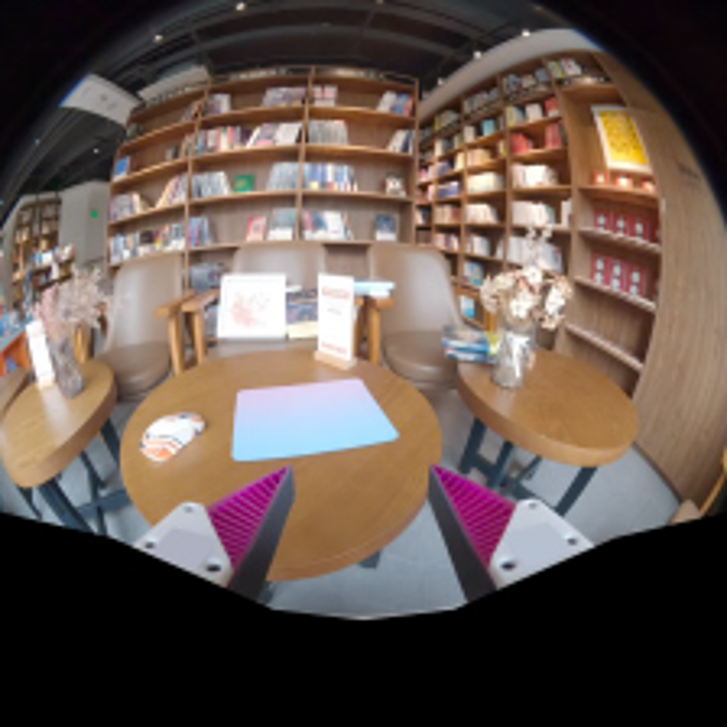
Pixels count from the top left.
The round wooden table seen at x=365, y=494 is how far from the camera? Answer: Around 13.1in.
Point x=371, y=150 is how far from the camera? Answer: Around 64.7in.
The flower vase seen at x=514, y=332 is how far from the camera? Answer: Around 22.3in.
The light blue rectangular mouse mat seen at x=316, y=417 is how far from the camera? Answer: Around 18.8in.
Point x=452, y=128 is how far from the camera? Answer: Around 97.2in.
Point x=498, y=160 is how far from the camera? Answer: Around 76.8in.
